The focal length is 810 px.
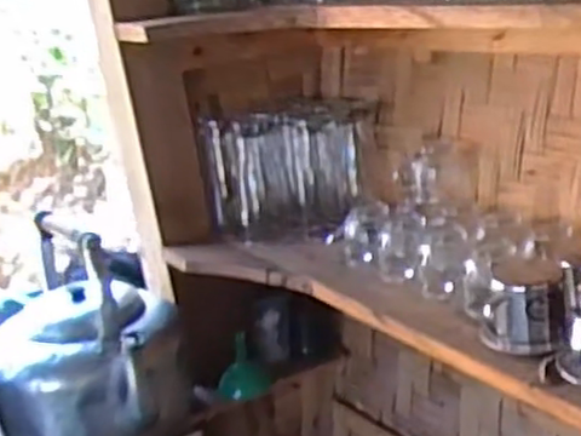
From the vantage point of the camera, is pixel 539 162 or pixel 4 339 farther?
pixel 4 339

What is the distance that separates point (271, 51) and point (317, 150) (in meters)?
0.183

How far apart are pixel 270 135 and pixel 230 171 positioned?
104 millimetres

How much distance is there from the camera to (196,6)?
1080 mm

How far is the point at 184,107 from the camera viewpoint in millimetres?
1141

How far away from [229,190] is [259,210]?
5.8cm

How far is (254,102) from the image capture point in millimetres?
1207

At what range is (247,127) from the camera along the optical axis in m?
1.063

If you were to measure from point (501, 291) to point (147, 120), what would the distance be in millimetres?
578

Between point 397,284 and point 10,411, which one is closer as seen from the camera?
point 397,284

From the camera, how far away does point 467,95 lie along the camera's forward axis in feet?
3.247

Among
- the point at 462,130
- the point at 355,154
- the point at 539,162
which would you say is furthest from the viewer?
the point at 355,154

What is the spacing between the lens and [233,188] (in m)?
1.148

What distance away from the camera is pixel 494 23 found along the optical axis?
68.1 cm

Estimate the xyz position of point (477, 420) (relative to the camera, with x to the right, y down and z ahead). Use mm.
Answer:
(247, 269, 1047)

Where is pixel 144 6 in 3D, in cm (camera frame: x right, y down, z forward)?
(-18.1, -26.7, 106.4)

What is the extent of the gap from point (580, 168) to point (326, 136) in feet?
1.243

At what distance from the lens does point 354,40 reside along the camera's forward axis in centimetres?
121.0

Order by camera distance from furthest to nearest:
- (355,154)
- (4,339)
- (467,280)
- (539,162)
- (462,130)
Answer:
1. (4,339)
2. (355,154)
3. (462,130)
4. (539,162)
5. (467,280)

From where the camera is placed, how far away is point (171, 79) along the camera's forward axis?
1.118m

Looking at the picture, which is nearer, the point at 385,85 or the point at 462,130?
the point at 462,130

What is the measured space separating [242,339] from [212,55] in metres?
0.408

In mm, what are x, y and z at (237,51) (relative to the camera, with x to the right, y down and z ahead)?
(-72, -235, 1167)
